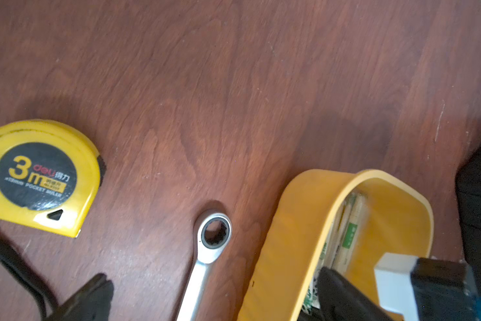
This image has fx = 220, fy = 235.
Question: How far would the fingers have to move in a straight line to touch the long silver metal wrench at column 210, row 243 in metres?
Answer: 0.089

Question: How far away from the fingertips is the shallow yellow plastic storage box at column 398, row 227 in metres?
Answer: 0.245

Question: Along the approach axis only, how far from the fingertips to the yellow tape measure at column 34, row 171 in metres?
Answer: 0.035

Question: Please tell me how far I should go up or down in the gripper's frame to center on the yellow tape measure at column 34, row 171. Report lengths in metres.
Answer: 0.028 up

Question: Determine whether the yellow tape measure at column 34, row 171 is positioned to the right of the gripper in the frame. True or false?
Answer: False

